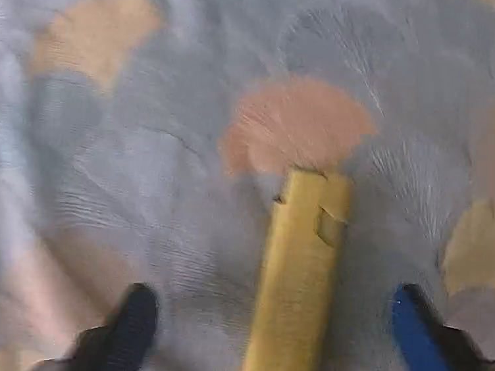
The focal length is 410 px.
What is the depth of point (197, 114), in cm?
14.1
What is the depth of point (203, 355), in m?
0.122
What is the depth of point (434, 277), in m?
0.138
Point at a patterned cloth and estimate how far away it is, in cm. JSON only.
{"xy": [65, 90], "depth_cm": 13.7}
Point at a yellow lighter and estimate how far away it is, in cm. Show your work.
Pixel: (310, 215)
Edge pixels: (259, 283), (331, 297)
Size in the image = sqrt((331 - 259)^2 + (297 - 283)^2) = 73 px
True size ≈ 2.2 cm
Depth = focal length * true size / size in the image = 410 * 2.2 / 73 = 12.4 cm
